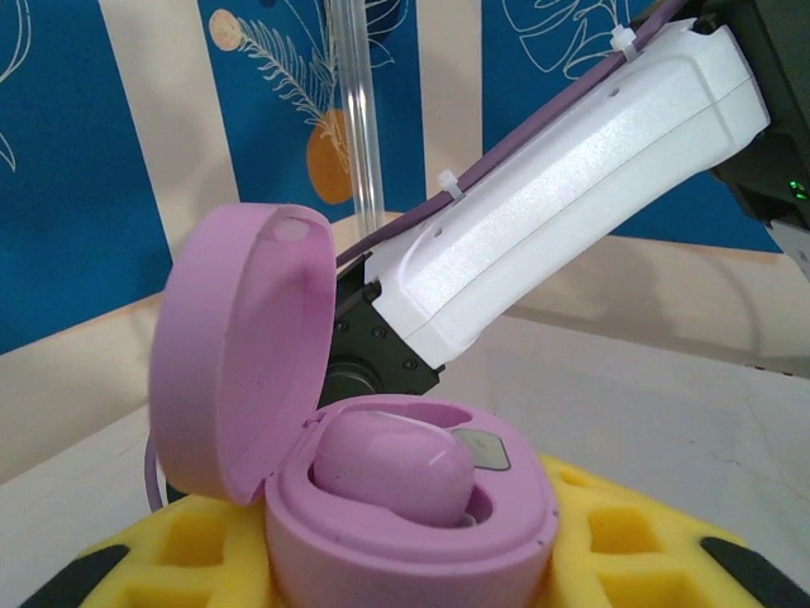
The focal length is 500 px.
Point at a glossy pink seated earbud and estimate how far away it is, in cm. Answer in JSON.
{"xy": [392, 462], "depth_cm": 5.8}
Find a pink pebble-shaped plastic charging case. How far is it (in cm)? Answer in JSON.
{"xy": [418, 507], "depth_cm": 5.7}
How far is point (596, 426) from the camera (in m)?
0.54
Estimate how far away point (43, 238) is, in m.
0.53
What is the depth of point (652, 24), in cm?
22.2
